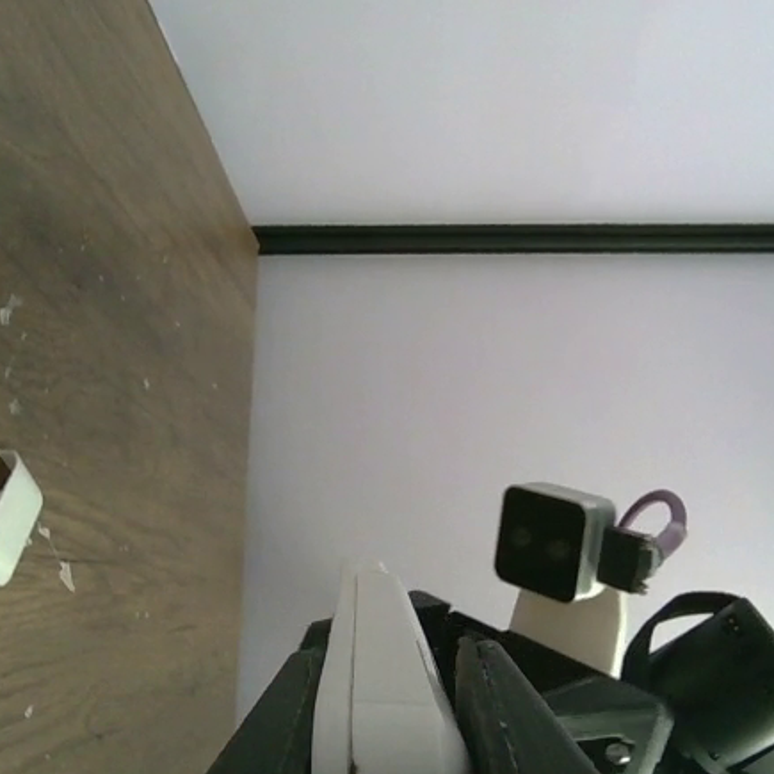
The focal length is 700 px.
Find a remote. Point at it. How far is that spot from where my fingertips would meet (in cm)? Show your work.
Where the fingertips would meet: pixel (394, 687), depth ≈ 9.5 cm
Remote: pixel (379, 712), depth ≈ 6.9 cm
Ahead = object depth - fingertip depth = 6.9 - 9.5 = -2.6 cm
Right of the fingertips ≈ -0.2 cm
Down from the fingertips ≈ -0.7 cm
Distance = √(ahead² + right² + down²) = √((-2.6)² + (-0.2)² + (-0.7)²) = 2.7 cm
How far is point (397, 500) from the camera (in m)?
0.847
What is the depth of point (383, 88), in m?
0.647
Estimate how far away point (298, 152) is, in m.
0.744
